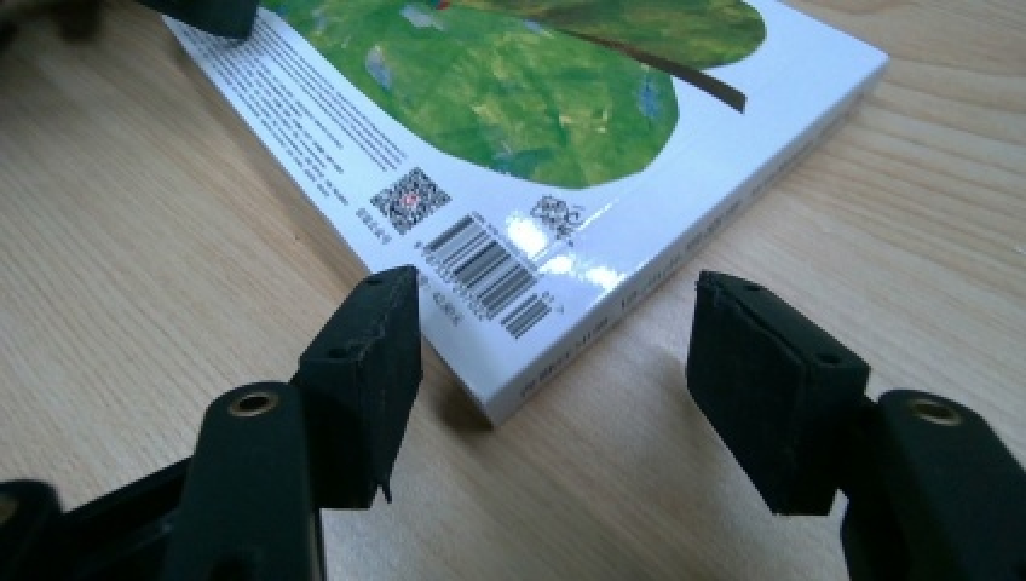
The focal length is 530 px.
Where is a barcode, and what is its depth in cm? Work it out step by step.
Pixel: (475, 260)
Edges: (445, 233), (515, 300)
Apparent size = sqrt((515 - 445)^2 + (300 - 233)^2) = 97 px
Actual size: about 2.0 cm
Depth = focal length * actual size / apparent size = 530 * 2.0 / 97 = 10.9 cm
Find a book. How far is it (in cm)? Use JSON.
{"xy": [526, 146], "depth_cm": 12.8}
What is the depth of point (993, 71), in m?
0.142
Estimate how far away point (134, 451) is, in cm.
11.5
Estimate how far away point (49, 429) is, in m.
0.119
